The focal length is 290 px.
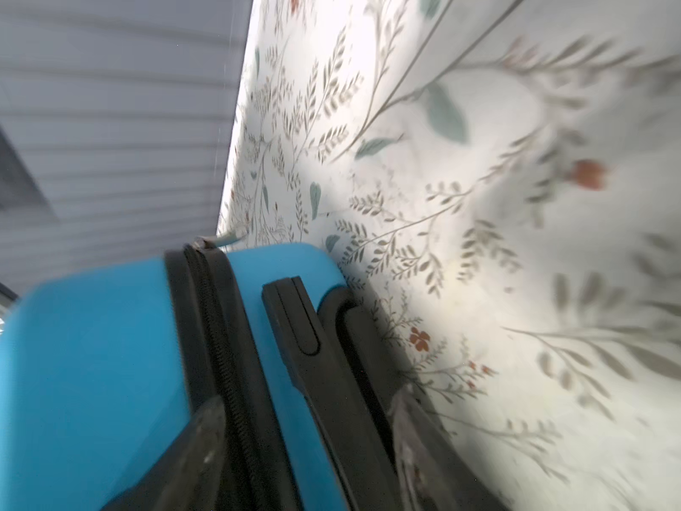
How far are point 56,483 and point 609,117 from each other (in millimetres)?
225

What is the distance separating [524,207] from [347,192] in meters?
0.114

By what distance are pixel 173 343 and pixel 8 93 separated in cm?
38.2

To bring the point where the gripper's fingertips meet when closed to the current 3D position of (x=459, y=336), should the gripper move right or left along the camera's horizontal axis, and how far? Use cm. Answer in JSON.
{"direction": "right", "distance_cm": 7.0}

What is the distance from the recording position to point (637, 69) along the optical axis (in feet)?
0.288

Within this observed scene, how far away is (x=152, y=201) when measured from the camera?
52.2 cm

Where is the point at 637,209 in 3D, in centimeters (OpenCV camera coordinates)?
(8.6, -1.3, 9.3)

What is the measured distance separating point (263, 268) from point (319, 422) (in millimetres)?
91

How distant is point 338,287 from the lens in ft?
0.627

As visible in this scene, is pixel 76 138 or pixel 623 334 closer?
pixel 623 334

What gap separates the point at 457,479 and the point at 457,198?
0.105 meters

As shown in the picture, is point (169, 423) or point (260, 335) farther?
point (260, 335)

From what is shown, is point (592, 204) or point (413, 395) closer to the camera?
point (592, 204)

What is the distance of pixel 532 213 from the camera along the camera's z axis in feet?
0.377

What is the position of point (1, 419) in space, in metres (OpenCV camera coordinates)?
(-0.139, 0.063, 0.105)

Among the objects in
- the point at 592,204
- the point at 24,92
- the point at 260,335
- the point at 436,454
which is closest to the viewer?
the point at 436,454

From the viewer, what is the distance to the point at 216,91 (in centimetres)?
38.9

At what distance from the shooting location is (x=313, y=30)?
0.205 metres

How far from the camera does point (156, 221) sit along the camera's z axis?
22.83 inches

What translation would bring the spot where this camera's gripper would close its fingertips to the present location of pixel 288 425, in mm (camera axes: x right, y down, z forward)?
(-14, 27, 42)

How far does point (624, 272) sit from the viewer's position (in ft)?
0.323

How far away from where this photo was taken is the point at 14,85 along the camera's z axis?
0.274 metres

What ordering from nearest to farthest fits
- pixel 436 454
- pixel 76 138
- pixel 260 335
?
pixel 436 454 → pixel 260 335 → pixel 76 138

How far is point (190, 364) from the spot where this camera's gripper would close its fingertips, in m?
0.070

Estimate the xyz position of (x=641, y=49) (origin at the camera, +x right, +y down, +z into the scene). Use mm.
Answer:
(82, -53, 87)

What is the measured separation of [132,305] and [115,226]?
0.534 meters

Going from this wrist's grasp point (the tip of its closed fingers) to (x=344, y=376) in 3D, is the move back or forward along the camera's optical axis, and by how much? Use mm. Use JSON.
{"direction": "forward", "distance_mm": 48}
